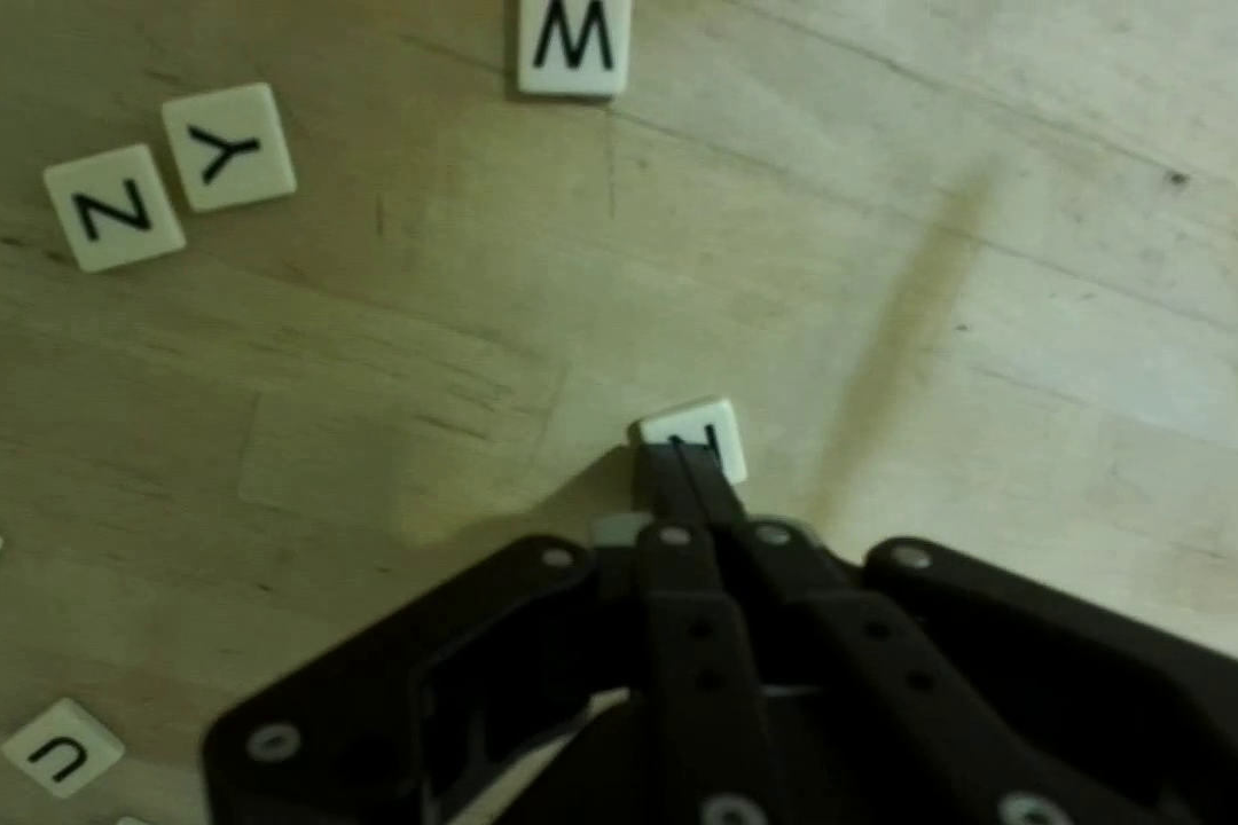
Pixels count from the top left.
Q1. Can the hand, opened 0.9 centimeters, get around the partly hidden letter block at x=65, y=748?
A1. no

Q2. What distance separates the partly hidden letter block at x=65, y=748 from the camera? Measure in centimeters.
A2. 18.4

